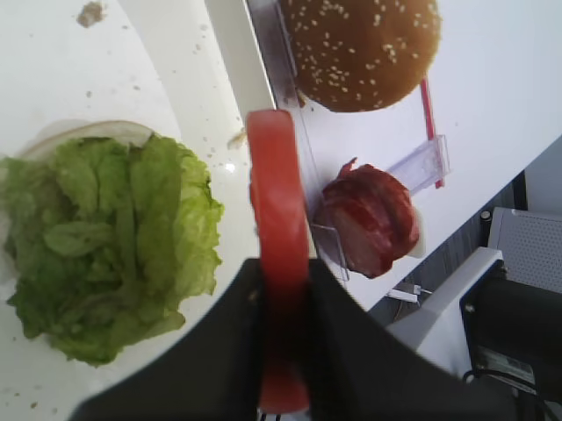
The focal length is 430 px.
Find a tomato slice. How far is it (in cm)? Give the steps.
Location: (276, 188)
Edges: (261, 262), (307, 260)
Size in the image = √((307 − 261)² + (262 − 260)²) = 46 px
True size ≈ 1.2 cm
Distance from the camera = focal length × true size / size in the image = 430 × 1.2 / 46 = 11.2 cm
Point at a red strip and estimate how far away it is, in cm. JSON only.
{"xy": [426, 98], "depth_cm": 37.5}
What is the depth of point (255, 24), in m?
0.227
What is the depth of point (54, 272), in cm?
16.1
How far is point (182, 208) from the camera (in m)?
0.198
